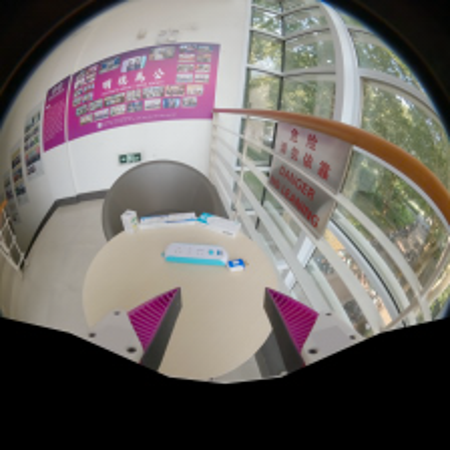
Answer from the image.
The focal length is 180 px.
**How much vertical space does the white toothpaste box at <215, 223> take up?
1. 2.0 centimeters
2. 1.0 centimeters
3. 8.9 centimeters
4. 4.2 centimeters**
1

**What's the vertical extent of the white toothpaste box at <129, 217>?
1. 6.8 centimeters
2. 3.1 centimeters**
1

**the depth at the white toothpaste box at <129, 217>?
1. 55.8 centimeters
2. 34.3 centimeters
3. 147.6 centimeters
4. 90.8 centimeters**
1

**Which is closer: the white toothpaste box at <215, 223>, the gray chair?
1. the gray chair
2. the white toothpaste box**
2

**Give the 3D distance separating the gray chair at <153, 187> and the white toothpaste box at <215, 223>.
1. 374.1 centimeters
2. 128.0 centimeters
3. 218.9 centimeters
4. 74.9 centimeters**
4

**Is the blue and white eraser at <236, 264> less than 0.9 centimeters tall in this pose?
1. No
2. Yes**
1

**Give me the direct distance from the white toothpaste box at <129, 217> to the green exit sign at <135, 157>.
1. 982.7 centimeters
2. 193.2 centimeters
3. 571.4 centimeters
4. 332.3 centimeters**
2

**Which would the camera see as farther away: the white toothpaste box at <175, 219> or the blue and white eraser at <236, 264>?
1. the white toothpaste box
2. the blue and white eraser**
1

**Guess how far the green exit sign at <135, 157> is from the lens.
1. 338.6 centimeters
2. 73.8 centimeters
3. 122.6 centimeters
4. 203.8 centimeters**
4

